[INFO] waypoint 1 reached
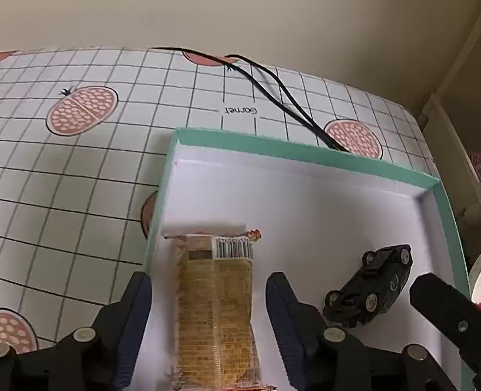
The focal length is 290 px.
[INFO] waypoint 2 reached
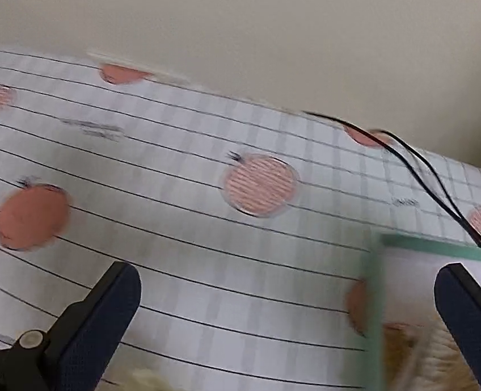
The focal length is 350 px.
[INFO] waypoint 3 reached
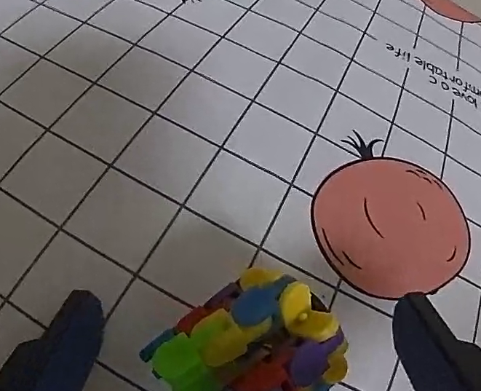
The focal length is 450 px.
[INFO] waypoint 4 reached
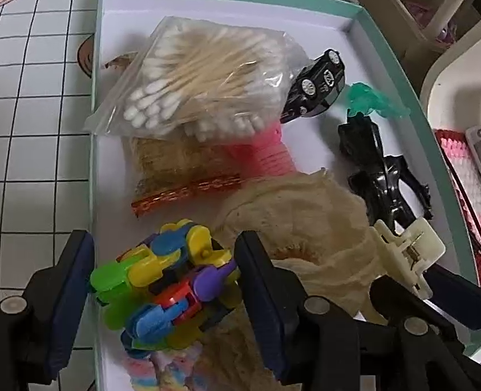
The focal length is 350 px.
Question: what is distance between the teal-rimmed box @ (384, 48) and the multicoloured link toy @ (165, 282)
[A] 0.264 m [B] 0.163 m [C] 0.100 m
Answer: A

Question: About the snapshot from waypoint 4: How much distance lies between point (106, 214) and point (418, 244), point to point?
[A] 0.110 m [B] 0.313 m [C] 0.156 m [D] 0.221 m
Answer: C

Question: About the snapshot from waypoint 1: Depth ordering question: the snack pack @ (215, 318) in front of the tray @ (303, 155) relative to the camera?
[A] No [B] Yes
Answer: B

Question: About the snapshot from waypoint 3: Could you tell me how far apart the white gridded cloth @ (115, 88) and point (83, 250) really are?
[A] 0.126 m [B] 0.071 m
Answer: B

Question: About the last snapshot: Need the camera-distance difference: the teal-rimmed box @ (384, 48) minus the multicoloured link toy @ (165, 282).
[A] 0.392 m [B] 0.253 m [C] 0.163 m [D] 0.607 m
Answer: C

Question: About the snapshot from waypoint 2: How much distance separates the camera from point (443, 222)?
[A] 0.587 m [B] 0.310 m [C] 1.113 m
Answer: B

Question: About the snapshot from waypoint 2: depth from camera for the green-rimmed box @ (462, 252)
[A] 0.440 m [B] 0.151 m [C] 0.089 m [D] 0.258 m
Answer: D

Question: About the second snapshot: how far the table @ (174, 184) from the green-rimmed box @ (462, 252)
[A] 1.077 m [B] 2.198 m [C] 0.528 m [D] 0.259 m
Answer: D

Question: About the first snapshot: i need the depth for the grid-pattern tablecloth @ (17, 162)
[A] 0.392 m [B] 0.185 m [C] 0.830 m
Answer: B

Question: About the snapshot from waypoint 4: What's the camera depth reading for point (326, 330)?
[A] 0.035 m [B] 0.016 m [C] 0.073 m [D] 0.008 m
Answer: C

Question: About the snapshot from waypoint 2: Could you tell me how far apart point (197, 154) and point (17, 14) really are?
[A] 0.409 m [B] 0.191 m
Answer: A

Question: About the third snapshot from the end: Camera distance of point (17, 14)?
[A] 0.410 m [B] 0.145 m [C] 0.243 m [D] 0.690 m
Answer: A

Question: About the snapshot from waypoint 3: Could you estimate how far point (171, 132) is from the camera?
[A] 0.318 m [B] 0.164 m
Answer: B

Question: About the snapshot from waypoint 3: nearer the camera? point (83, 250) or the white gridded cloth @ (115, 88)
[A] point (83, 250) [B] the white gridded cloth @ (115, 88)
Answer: A

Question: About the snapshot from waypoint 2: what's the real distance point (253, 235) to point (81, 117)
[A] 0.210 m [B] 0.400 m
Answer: A

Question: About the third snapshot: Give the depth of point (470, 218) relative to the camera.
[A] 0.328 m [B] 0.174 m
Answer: B

